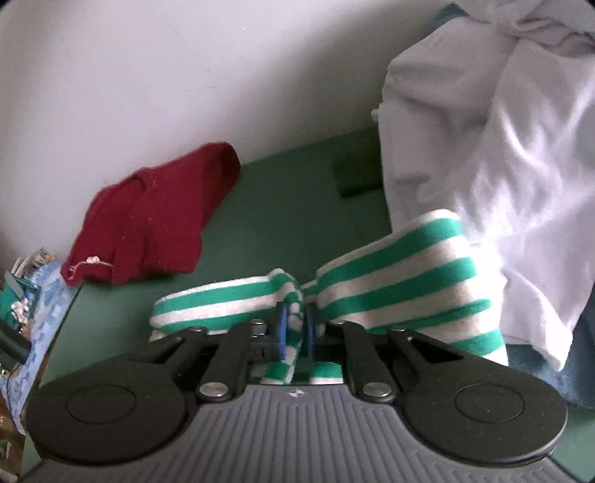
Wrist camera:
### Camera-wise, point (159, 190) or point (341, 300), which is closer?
Point (341, 300).

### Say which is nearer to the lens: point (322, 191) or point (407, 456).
Point (407, 456).

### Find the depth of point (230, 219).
Approximately 30.1 cm.

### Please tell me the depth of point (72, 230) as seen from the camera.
Approximately 54.4 cm.

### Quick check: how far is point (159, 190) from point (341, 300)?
Approximately 24.4 cm.

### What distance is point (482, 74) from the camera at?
Approximately 12.4 cm.

